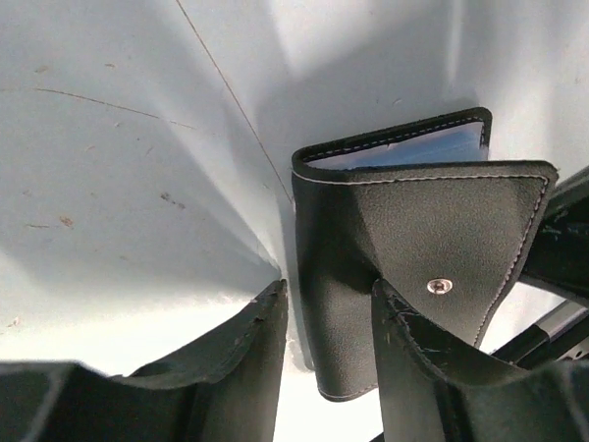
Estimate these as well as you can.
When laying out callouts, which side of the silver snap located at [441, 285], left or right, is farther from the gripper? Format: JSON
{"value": "right"}
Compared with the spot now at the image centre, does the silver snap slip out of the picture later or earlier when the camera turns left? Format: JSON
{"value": "earlier"}
